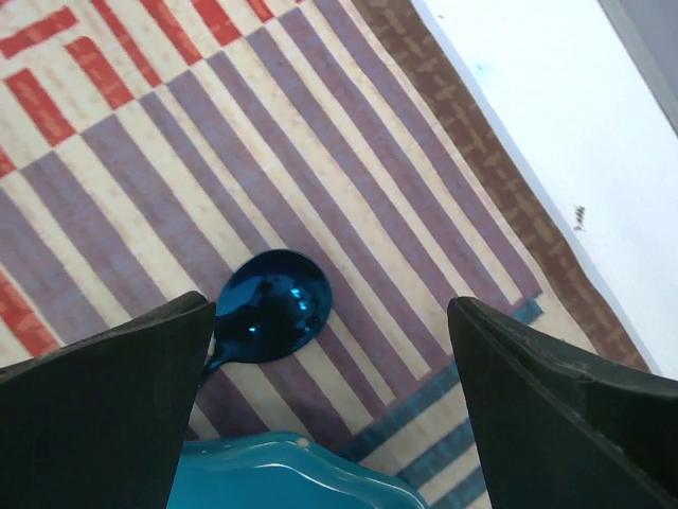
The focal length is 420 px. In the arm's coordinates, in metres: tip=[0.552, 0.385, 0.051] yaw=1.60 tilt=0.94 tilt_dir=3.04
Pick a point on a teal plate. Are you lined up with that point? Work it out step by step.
Teal plate: at (283, 471)
Going straight down, the gripper lands at: (320, 299)
Offset right in the image ≈ -0.016 m
Offset up in the image ≈ -0.065 m
Image right, in the arm's axes = (cos(yaw), sin(yaw)) = (cos(1.60), sin(1.60)) = (-0.029, 1.000)
Image up, in the arm's axes = (-sin(yaw), cos(yaw)) = (-1.000, -0.029)
Move = offset right * image right + offset up * image up = -0.016 * (-0.029, 1.000) + (-0.065) * (-1.000, -0.029) = (0.065, -0.014) m
Goal = tip + move = (0.552, 0.385) + (0.065, -0.014) = (0.617, 0.371) m
Length of the move = sqrt(0.065^2 + (-0.014)^2) = 0.066 m
Lined up (within 0.02 m)? 0.066 >= 0.02, so no
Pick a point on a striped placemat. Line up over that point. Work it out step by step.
Striped placemat: at (182, 138)
Going straight down, the gripper lands at: (320, 299)
Offset right in the image ≈ -0.057 m
Offset up in the image ≈ 0.067 m
Image right, in the arm's axes = (cos(yaw), sin(yaw)) = (cos(1.60), sin(1.60)) = (-0.029, 1.000)
Image up, in the arm's axes = (-sin(yaw), cos(yaw)) = (-1.000, -0.029)
Move = offset right * image right + offset up * image up = -0.057 * (-0.029, 1.000) + 0.067 * (-1.000, -0.029) = (-0.065, -0.059) m
Goal = tip + move = (0.552, 0.385) + (-0.065, -0.059) = (0.487, 0.326) m
Length of the move = sqrt((-0.065)^2 + (-0.059)^2) = 0.088 m
Already lined up (within 0.02 m)? 0.088 >= 0.02, so no
